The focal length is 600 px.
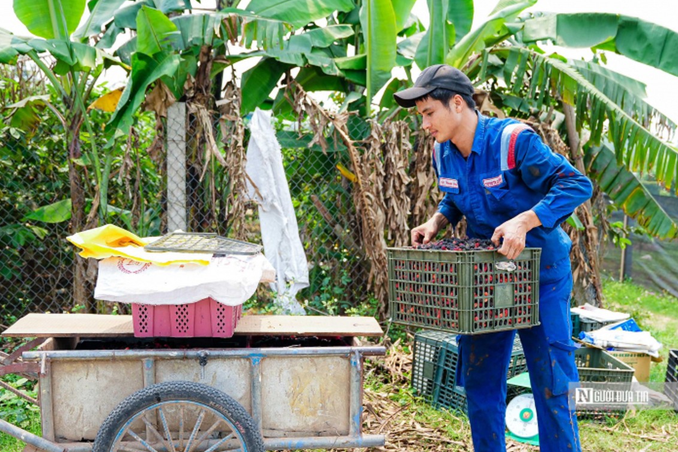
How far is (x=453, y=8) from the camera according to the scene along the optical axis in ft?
23.1

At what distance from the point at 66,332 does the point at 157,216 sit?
291 cm

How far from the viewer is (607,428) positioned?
15.0ft

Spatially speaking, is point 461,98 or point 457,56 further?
point 457,56

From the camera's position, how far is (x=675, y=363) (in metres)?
5.15

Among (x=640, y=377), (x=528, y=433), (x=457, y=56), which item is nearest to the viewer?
(x=528, y=433)

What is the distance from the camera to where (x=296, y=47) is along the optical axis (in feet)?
20.6

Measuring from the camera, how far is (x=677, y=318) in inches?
353

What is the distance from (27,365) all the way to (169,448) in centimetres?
80

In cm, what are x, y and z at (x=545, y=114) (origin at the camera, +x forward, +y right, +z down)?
(670, 228, -123)

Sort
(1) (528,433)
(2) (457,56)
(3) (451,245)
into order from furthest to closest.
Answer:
(2) (457,56) > (1) (528,433) > (3) (451,245)

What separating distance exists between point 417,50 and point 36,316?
4525mm

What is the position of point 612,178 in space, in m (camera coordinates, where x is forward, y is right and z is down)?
(7.05, 3.17, -0.55)

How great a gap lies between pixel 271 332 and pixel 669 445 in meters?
3.15

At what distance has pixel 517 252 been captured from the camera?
2.72 metres

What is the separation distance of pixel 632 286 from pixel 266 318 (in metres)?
8.92

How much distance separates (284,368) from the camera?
3050mm

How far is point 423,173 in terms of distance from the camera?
20.2ft

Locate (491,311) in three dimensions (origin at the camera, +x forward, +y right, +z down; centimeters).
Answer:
(275, 69, 39)

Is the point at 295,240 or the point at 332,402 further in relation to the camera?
the point at 295,240

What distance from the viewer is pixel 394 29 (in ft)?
20.0

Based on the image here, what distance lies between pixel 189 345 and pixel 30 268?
3.54 metres
